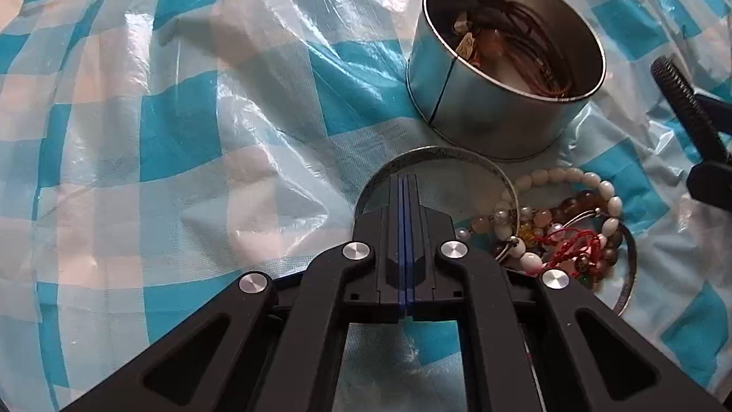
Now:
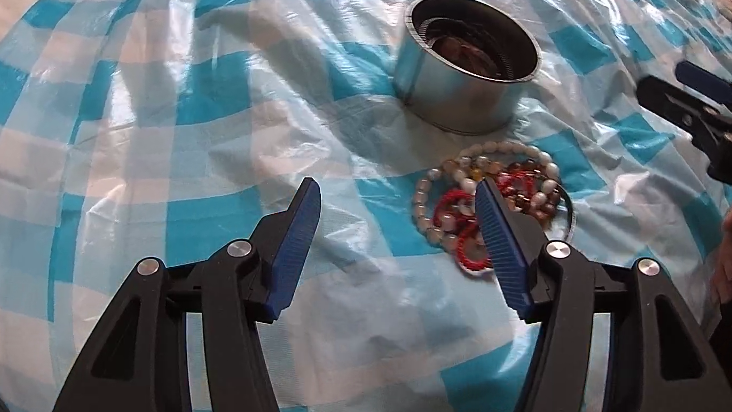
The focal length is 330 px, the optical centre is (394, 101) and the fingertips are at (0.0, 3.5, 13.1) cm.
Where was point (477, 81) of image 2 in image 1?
[525, 100]
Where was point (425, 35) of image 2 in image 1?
[447, 26]
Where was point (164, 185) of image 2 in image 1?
[136, 264]
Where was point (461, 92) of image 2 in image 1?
[504, 113]
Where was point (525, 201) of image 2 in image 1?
[590, 266]
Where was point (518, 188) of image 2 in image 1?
[581, 248]
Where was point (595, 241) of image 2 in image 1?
[659, 286]
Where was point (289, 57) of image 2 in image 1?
[266, 76]
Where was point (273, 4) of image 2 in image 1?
[242, 2]
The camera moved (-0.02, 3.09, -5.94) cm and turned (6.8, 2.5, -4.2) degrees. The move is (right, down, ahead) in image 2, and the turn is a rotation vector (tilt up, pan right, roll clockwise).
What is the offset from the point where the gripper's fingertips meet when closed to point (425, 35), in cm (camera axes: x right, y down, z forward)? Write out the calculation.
Same point in image 1: (447, 26)
Lens distortion: small
Without the rotation = (447, 26) rotated by (-6.8, -2.5, 4.2) degrees = (435, 70)
Shift in y = 70 − 35 = 35 px
Pixels from centre = 70 − 101 = -31 px
Depth = (focal length × move down − pixels from centre × move ahead) / shift = (330 × 3.09 − (-31) × (-5.94)) / 35 = (1019.7 − 184.14) / 35 = 835.56 / 35 = 23.9 cm
Right of the camera = (x − centre x) × depth / focal length = (425 − 394) × 23.9 / 330 = 2.2 cm
Down from the camera = (y − centre y) × depth / focal length = (35 − 101) × 23.9 / 330 = -4.8 cm
Offset = (right, down, depth) − fingertips = (2.2, -4.8, 23.9) − (0.0, 3.5, 13.1) = (2.2, -8.3, 10.8) cm
Would closing now pinch that exact spot? no
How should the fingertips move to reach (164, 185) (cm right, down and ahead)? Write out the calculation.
Same point in image 1: (136, 264)
Lens distortion: too large to triangulate
Estimated depth ≈ 14.7 cm
Right of the camera ≈ -12.9 cm
Down from the camera ≈ 4.7 cm
Offset = (right, down, depth) − fingertips = (-12.9, 4.7, 14.7) − (0.0, 3.5, 13.1) = (-12.9, 1.2, 1.6) cm
Would closing now pinch that exact spot? no
